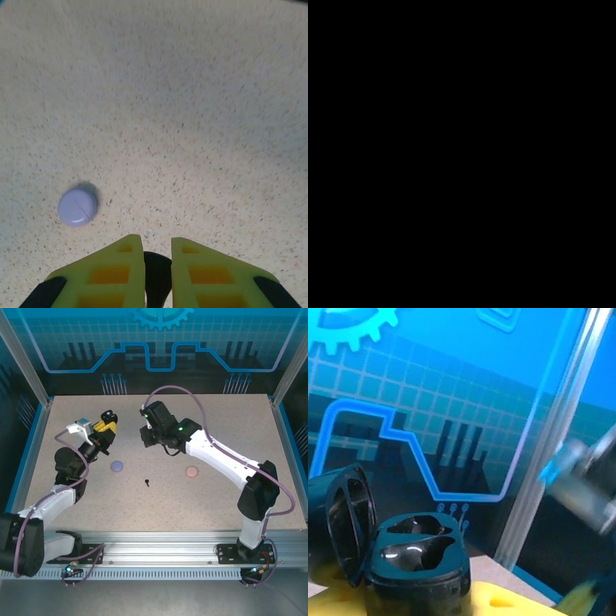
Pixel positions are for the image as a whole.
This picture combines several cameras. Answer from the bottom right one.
[INFO] the open black charging case near column 413, row 602 camera distance: 6.5 cm
[INFO] more remote of the spot at column 416, row 584 and the spot at column 369, row 334: The spot at column 369, row 334
[INFO] the spot at column 553, row 474 ↔ the open black charging case near column 413, row 602 distance: 12.2 cm
[INFO] the spot at column 535, row 323 distance to camera: 78.7 cm
[INFO] the spot at column 452, row 349 vs the spot at column 554, row 484 farther: The spot at column 452, row 349
[INFO] the spot at column 397, row 416 depth (from camera): 62.6 cm
[INFO] distance from camera to the spot at column 553, row 474: 17.5 cm
